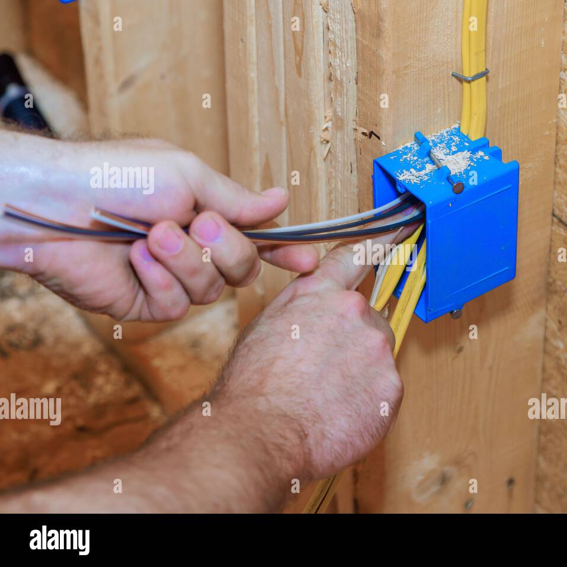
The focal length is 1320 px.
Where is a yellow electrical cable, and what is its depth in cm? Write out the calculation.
Pixel: (408, 300)
Edges: (393, 356), (424, 243)
Span in pixels = √((424 - 393)² + (356 - 243)²) = 117 px
True span ≈ 8.7 cm
Depth = focal length · true span / span in pixels = 1320 · 8.7 / 117 = 98.2 cm
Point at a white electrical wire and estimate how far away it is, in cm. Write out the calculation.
Pixel: (339, 220)
Edges: (259, 231), (409, 195)
Span in pixels = √((409 - 259)² + (231 - 195)²) = 154 px
True span ≈ 10.9 cm
Depth = focal length · true span / span in pixels = 1320 · 10.9 / 154 = 93.4 cm
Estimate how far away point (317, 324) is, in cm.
94.5
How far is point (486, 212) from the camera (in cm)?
96.1
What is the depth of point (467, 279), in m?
0.99
